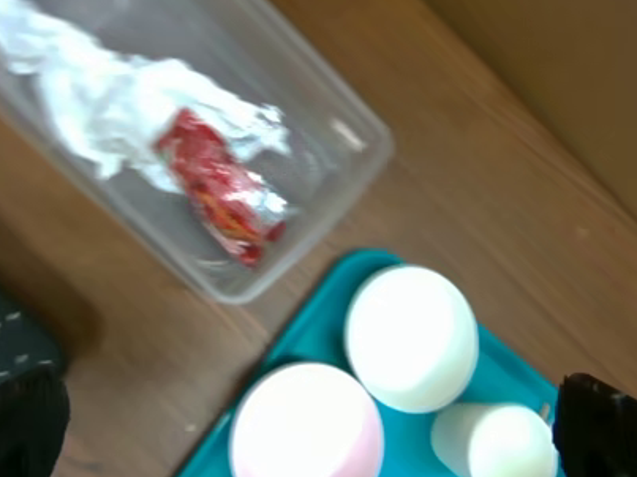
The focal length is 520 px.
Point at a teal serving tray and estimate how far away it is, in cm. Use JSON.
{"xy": [506, 381], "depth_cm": 50.1}
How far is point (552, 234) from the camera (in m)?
0.554
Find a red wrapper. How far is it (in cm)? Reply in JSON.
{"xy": [239, 207], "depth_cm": 43.3}
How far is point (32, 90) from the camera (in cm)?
42.8
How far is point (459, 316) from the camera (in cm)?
45.4
